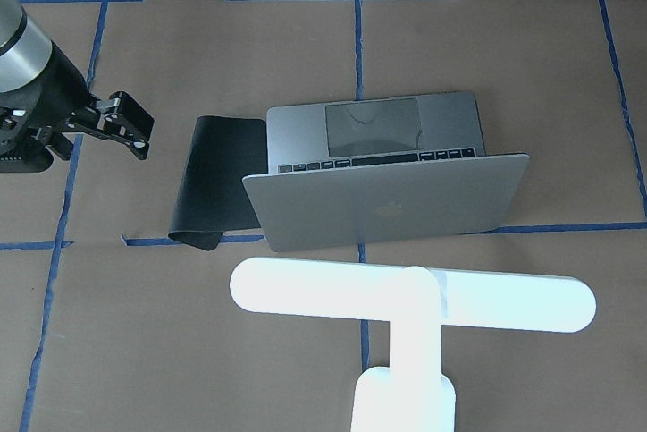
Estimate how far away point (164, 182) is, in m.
0.855
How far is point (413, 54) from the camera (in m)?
0.957
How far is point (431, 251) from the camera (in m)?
0.833
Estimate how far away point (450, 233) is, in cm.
83.9
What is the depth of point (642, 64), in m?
0.969
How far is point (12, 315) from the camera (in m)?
0.775
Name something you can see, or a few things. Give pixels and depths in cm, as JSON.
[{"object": "grey laptop", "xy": [340, 175], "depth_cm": 65.1}, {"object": "black mouse pad", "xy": [213, 199], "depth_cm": 83.8}, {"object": "white desk lamp", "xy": [402, 420], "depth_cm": 42.3}]
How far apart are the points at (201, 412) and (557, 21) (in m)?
0.764
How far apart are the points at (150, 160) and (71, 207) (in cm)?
11.8
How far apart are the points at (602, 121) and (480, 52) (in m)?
0.214
